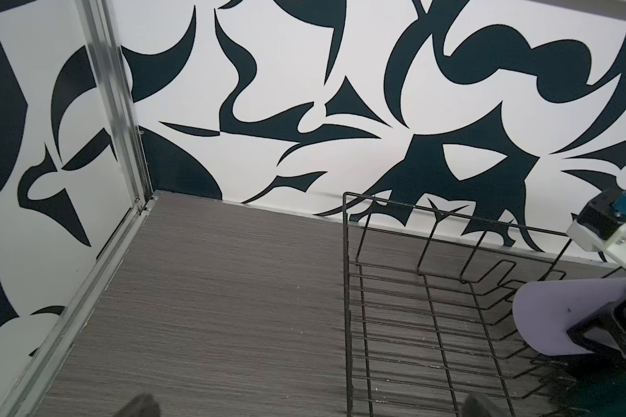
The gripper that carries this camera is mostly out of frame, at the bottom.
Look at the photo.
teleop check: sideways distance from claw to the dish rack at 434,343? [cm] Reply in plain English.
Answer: Measured left/right from the fingertips, the dish rack at 434,343 sits 19.4 centimetres to the right.
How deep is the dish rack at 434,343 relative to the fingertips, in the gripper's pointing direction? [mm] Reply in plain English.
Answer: For the fingertips to be even with the dish rack at 434,343, the arm must advance 286 millimetres.
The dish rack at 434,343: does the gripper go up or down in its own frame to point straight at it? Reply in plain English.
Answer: In gripper coordinates, pointing straight at the dish rack at 434,343 requires the gripper to move down.
